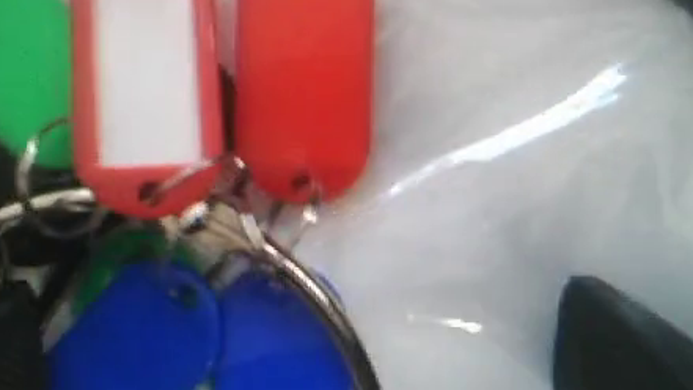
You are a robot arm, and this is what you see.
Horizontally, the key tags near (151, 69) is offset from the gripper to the left.
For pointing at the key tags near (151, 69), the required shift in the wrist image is up.
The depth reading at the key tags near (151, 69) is eleven centimetres.
